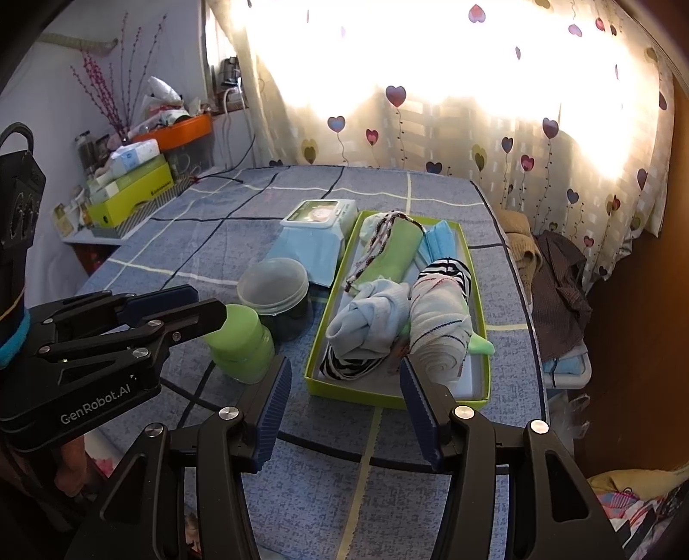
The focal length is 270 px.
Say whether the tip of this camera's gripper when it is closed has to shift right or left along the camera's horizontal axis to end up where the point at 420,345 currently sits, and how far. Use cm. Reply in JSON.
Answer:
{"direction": "right", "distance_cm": 5.3}

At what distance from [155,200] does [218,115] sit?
387 millimetres

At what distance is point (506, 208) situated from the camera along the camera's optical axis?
26.61 inches

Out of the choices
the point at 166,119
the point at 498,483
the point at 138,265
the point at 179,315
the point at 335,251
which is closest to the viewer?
the point at 179,315

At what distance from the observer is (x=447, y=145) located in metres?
0.599

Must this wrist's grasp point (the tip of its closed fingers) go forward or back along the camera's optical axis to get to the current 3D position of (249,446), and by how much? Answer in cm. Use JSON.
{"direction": "back", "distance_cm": 6.2}

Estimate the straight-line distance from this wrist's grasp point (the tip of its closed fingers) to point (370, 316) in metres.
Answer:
0.073

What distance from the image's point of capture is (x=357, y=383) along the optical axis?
225 millimetres

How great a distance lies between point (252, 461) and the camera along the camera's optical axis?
0.205ft

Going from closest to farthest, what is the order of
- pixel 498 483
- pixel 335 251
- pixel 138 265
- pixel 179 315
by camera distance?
1. pixel 179 315
2. pixel 498 483
3. pixel 335 251
4. pixel 138 265

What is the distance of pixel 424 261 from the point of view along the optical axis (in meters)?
0.307

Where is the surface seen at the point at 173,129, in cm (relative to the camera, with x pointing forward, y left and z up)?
(57.1, 52.0, 49.8)

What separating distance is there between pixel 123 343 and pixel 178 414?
0.165 m

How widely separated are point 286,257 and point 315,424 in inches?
7.06

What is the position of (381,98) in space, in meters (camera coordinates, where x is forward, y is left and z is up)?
(0.580, -0.103, 0.536)

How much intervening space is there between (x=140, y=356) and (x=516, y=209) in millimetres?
900

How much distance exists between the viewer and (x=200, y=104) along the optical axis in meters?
0.635

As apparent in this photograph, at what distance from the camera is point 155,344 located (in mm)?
93

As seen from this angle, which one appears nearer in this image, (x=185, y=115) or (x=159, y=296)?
(x=159, y=296)

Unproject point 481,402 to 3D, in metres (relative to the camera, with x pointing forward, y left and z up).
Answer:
(0.174, -0.108, -0.085)

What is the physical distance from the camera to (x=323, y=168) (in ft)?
2.094

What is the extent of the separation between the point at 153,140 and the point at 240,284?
702mm

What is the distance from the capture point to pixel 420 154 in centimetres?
63.7

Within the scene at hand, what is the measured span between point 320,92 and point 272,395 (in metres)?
0.745

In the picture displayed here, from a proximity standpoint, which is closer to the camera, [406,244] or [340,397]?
[340,397]

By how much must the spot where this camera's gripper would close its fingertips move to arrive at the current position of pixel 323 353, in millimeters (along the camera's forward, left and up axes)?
(104, 19, -18)

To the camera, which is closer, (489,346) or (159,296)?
(159,296)
